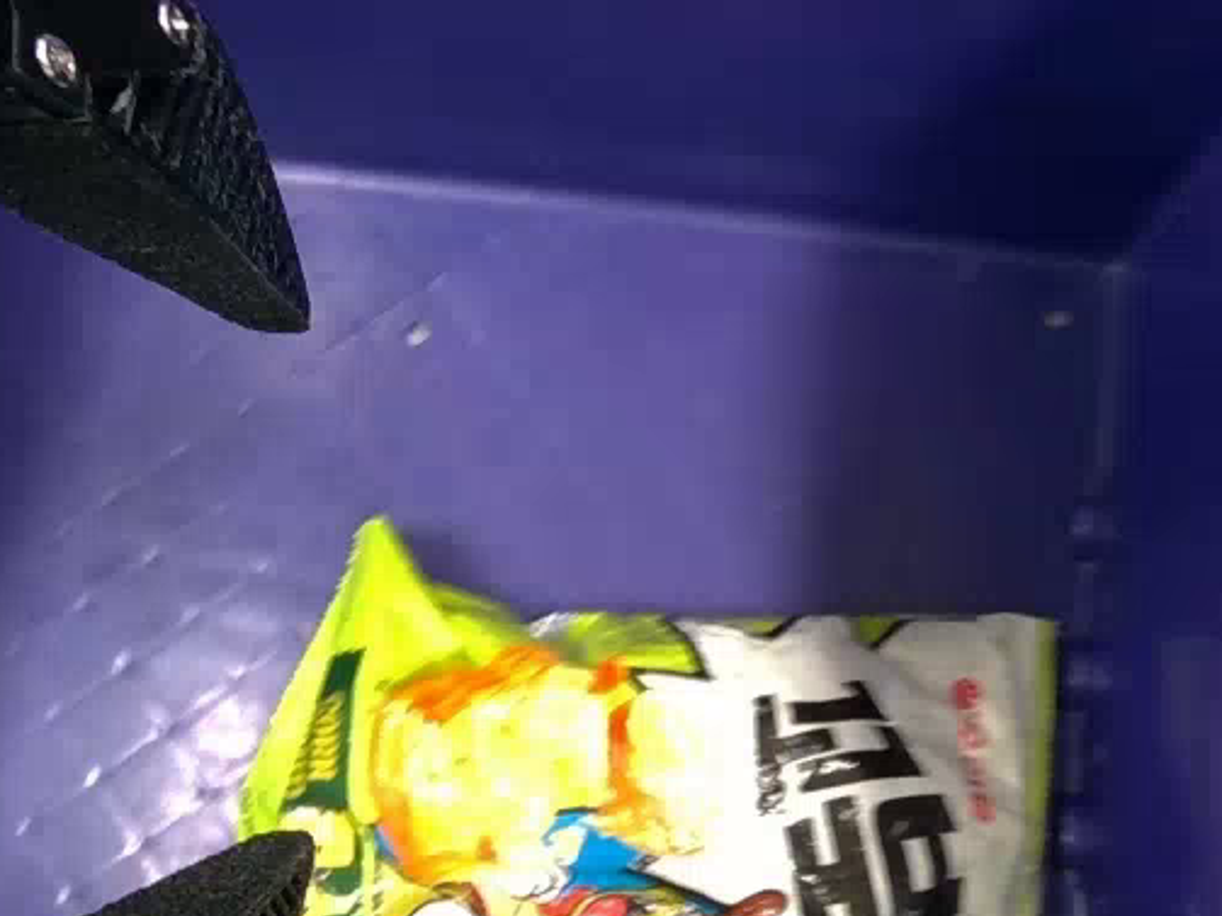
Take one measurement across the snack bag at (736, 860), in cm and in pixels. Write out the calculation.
True size ≈ 23.1 cm
Endpoints: (247, 791), (1034, 902)
Size in pixels = sqrt((1034 - 247)^2 + (902 - 791)^2) = 795 px
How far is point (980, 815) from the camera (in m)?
0.274
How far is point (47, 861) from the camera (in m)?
0.304
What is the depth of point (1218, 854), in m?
0.239
